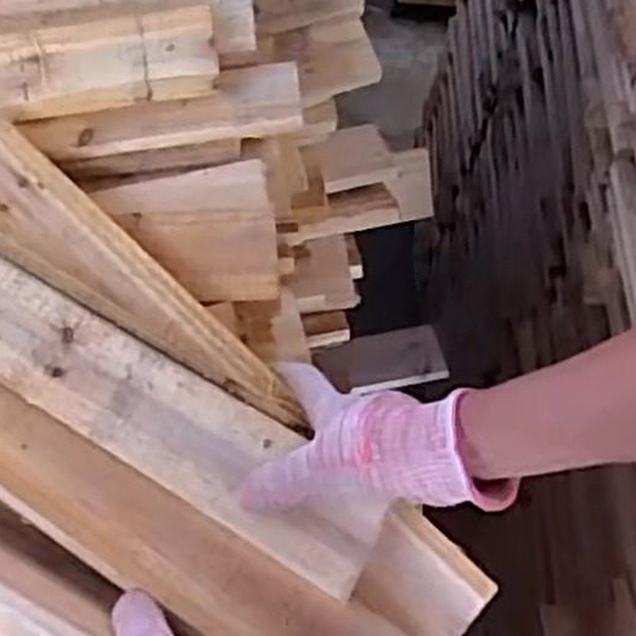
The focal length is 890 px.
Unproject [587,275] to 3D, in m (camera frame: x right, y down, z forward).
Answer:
(0.286, -0.051, 1.005)

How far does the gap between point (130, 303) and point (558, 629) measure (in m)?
0.671

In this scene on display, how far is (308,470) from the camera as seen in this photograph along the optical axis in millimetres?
547

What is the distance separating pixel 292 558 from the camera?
1.835ft

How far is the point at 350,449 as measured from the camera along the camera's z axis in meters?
0.544

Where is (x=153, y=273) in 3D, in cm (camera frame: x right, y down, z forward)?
(-12.0, -3.3, 63.8)

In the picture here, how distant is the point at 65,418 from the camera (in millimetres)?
582

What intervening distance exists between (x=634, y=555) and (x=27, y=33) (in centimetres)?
72.6

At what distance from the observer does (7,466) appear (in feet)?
1.862

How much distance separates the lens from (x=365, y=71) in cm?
78.3

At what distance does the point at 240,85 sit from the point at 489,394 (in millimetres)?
330

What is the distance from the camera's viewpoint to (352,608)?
1.838ft

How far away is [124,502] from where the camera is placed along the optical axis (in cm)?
56.2

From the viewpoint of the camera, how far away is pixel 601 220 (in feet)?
3.315

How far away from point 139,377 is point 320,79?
340mm

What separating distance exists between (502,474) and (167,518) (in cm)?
20.0

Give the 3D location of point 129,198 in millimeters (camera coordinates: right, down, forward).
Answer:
(-149, -94, 683)

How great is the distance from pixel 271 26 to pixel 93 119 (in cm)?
20.7
